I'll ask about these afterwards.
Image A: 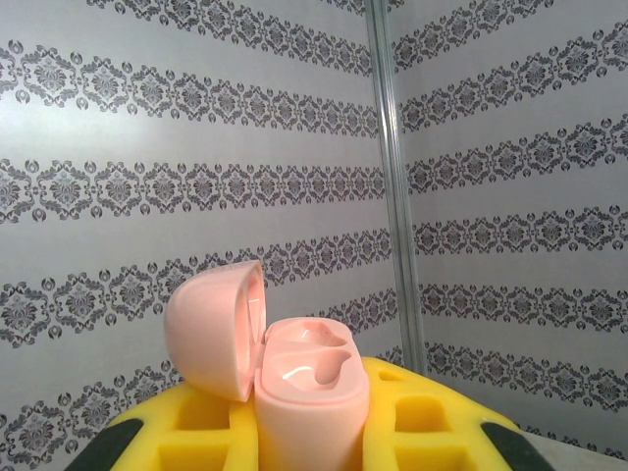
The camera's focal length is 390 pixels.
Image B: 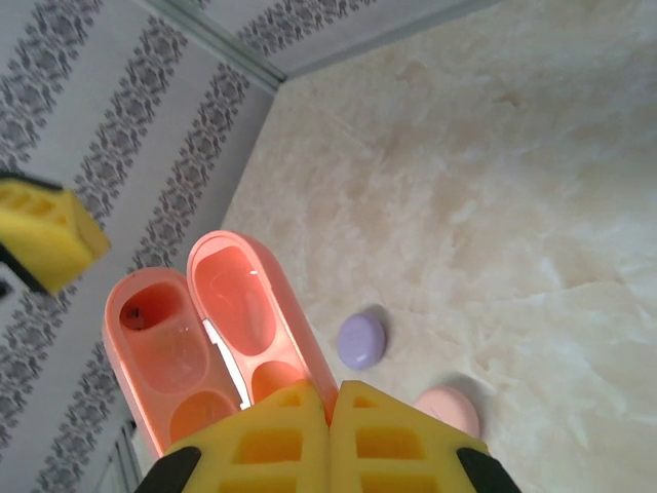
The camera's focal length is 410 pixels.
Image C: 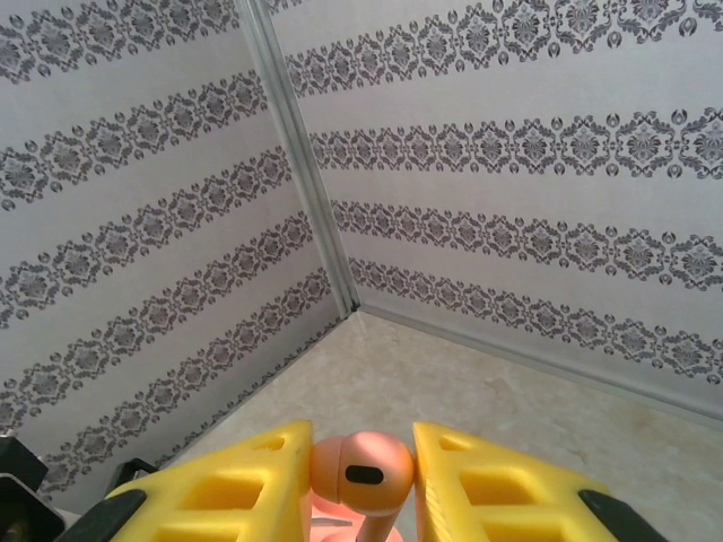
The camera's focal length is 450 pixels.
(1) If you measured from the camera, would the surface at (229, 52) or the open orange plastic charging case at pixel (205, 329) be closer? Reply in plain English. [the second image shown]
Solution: I'd say the open orange plastic charging case at pixel (205, 329).
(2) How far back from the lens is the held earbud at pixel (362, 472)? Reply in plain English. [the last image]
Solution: I'd estimate 83 millimeters.
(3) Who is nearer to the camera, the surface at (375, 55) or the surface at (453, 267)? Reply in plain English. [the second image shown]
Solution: That's the surface at (453, 267).
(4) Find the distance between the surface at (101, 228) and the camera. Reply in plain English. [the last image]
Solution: I'd estimate 647 millimeters.
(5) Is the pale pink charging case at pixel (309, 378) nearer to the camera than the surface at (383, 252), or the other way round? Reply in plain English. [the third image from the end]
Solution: The nearer one is the pale pink charging case at pixel (309, 378).
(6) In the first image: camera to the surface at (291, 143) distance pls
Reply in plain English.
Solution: Its depth is about 698 millimeters.
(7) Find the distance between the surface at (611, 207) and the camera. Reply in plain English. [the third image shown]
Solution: I'd estimate 522 millimeters.
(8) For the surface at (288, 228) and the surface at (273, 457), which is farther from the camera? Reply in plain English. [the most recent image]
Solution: My answer is the surface at (288, 228).
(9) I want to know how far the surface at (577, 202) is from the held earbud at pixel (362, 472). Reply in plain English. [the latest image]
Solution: I'd say 552 millimeters.
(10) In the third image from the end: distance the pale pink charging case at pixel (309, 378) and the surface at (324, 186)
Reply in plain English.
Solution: Somewhere around 687 millimeters.
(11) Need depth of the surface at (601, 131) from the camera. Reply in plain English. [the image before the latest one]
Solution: Roughly 272 millimeters from the viewpoint.
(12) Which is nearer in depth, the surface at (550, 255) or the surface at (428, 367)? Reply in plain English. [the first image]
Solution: It's the surface at (550, 255).
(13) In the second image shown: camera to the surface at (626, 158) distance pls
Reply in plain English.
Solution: 254 millimeters from the camera.
